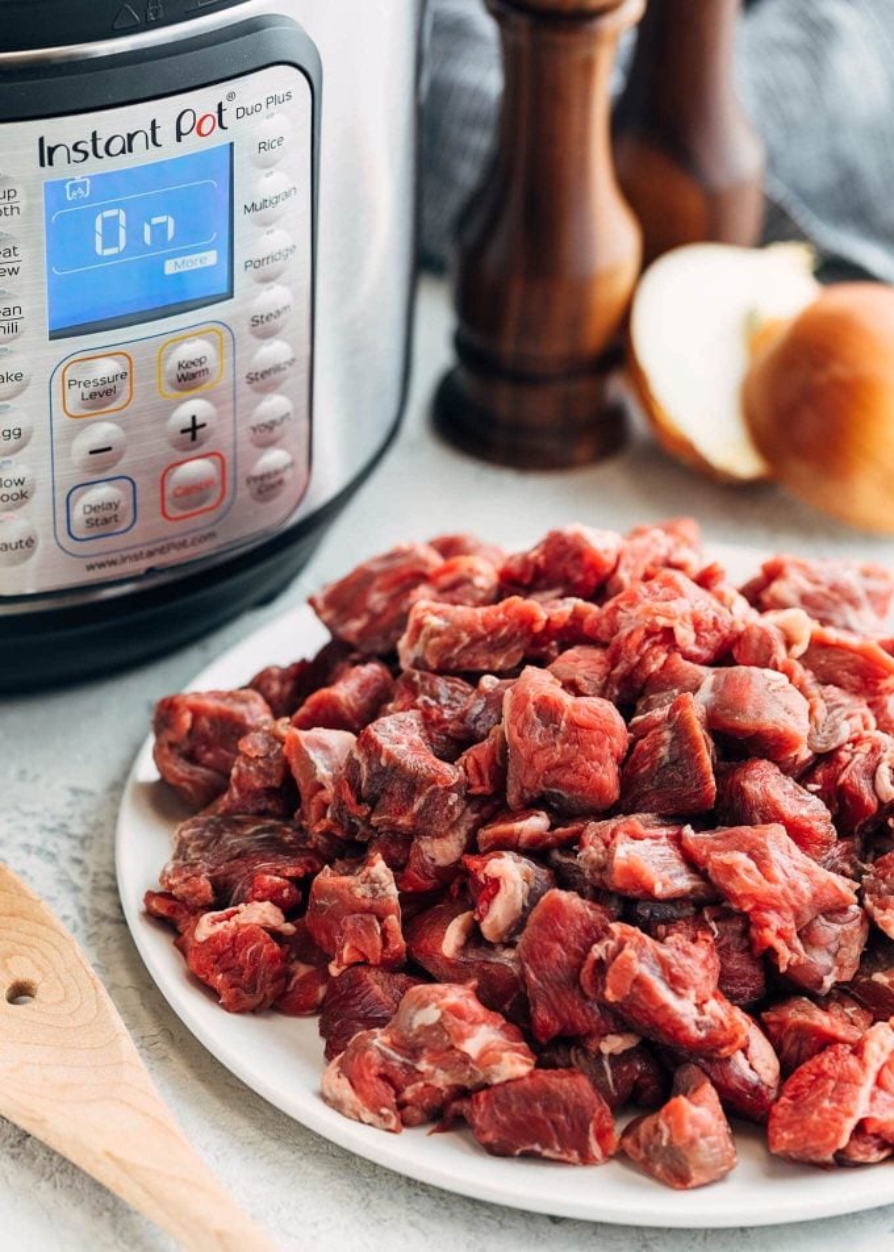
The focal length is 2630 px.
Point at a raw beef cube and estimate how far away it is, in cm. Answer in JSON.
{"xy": [425, 1058], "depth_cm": 64.8}
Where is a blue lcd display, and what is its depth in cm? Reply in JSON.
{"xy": [138, 241], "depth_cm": 70.2}
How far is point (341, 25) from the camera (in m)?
0.721
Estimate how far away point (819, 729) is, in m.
0.703
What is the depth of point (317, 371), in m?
0.778
